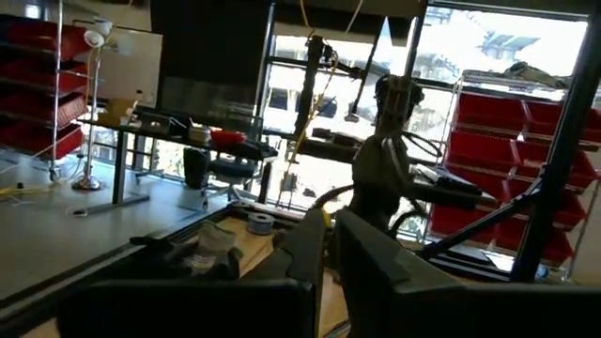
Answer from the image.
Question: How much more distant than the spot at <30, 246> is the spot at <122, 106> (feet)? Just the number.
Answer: 2

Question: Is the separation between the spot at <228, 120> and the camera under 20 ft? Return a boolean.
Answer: True

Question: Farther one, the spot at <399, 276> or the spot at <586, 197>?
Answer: spot at <586, 197>

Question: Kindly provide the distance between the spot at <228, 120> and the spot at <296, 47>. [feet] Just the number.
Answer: 3

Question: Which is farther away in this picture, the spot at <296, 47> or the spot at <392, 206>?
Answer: spot at <296, 47>

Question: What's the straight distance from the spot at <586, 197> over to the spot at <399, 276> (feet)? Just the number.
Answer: 11

